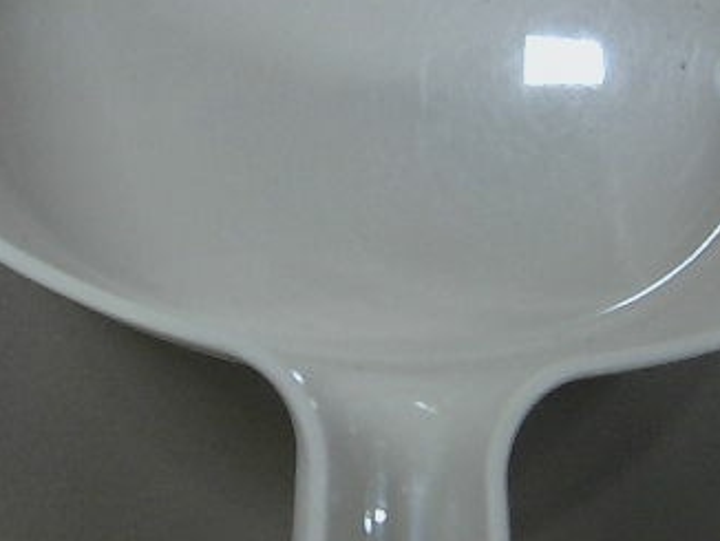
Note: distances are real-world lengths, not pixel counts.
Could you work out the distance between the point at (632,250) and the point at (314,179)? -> 2.8 inches
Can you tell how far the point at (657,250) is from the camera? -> 9.1 inches
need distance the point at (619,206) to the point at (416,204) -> 1.8 inches
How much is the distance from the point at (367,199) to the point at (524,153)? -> 1.5 inches
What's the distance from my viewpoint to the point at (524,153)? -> 9.2 inches
